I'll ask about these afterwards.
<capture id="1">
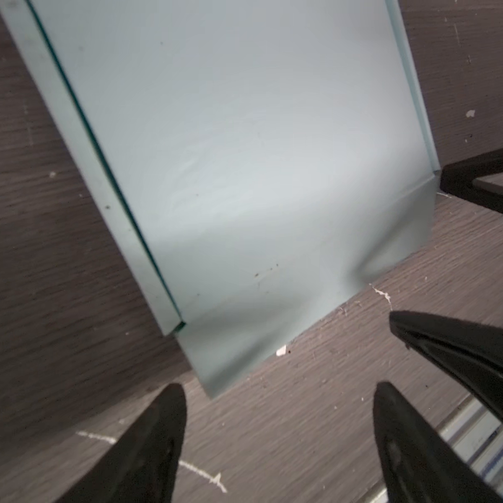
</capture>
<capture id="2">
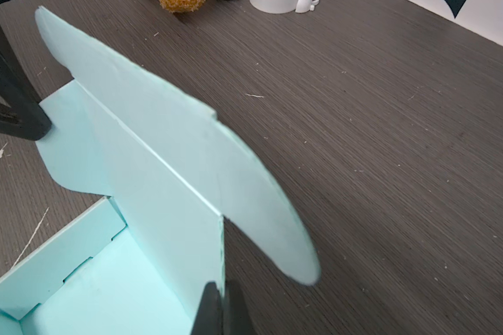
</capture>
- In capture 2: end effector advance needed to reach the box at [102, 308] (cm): 8.4
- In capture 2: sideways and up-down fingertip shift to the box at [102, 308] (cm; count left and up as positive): [9.0, -13.1]
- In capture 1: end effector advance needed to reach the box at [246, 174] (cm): 4.2
